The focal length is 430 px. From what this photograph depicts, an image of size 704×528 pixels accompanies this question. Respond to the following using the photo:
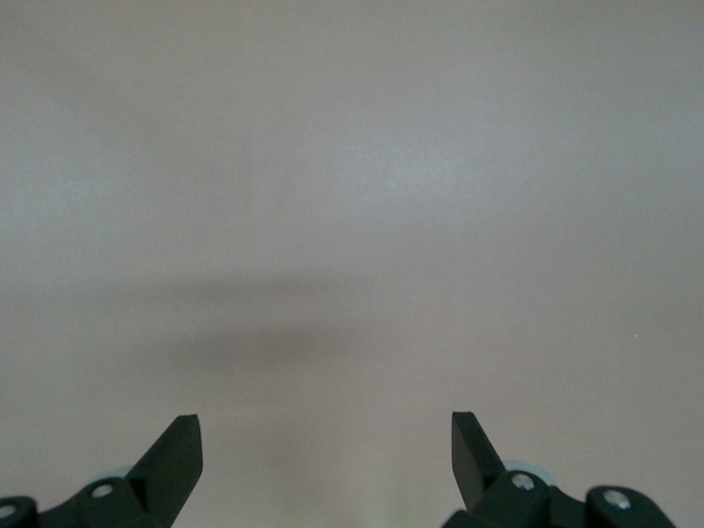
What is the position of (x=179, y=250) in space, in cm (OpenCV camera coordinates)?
(-25.8, -2.3, 62.6)

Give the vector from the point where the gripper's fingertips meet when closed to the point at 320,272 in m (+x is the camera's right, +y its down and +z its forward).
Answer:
(-0.040, -0.050, 0.470)

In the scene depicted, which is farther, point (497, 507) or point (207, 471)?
point (207, 471)

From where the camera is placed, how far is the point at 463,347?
65.0 centimetres

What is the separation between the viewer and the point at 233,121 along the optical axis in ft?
1.988

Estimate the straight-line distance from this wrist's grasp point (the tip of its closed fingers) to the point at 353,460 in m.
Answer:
0.563

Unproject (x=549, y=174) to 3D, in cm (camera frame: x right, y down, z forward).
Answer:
(28.5, -13.4, 62.0)

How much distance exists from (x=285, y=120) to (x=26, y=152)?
0.374m

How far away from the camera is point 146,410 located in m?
0.652

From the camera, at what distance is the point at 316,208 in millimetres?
623

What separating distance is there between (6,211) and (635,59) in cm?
93.3

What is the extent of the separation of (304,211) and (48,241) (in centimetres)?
37.8

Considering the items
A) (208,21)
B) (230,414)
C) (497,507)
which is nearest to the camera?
(497,507)

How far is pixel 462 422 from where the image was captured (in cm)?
14.3

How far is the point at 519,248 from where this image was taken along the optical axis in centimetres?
63.3

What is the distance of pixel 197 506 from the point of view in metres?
0.672

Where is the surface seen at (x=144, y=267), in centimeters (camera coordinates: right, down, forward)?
(-31.1, 0.3, 62.8)

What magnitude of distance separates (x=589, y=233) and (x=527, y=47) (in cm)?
28.3

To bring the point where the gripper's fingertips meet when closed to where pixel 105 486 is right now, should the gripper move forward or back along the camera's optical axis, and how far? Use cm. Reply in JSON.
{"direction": "back", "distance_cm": 6.0}

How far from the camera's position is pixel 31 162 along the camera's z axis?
0.606m

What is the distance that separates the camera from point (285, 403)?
656mm

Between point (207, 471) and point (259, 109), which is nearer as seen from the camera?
point (259, 109)

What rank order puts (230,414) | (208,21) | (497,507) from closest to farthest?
(497,507) → (208,21) → (230,414)

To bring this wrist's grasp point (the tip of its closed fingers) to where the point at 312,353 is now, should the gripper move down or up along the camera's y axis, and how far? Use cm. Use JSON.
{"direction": "down", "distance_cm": 7.4}

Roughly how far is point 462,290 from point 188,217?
16.52 inches

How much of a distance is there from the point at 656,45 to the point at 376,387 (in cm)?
64.0

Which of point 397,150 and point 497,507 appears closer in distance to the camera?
point 497,507
